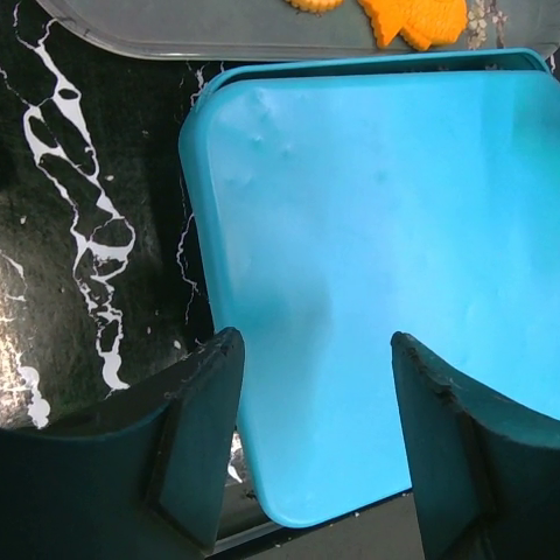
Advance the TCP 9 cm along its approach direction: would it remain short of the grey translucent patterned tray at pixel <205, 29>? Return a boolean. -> true
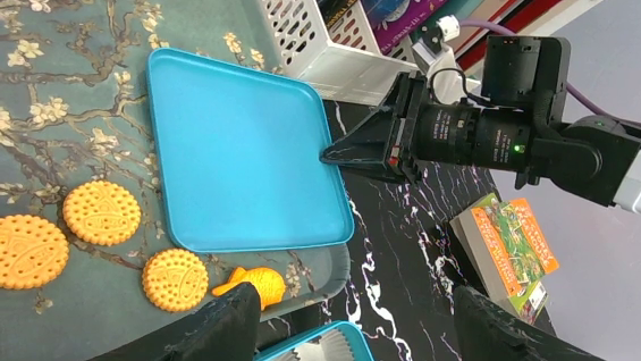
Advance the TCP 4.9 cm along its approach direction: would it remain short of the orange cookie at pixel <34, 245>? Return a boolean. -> true
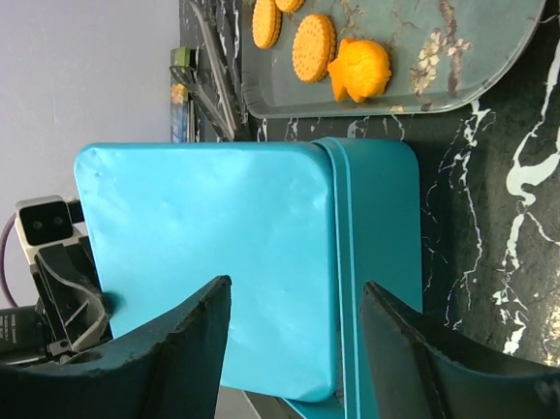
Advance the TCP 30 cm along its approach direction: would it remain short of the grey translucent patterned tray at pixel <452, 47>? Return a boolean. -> false
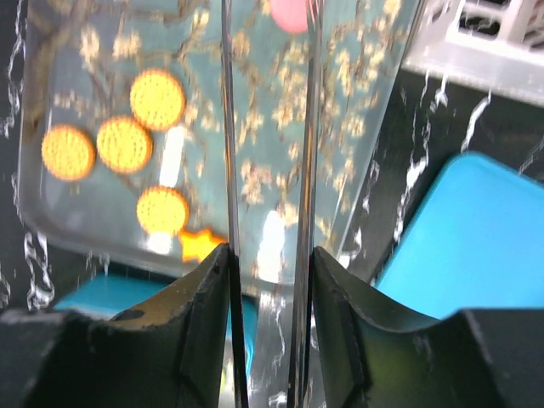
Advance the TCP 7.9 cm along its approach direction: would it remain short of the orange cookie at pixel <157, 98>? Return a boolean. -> true
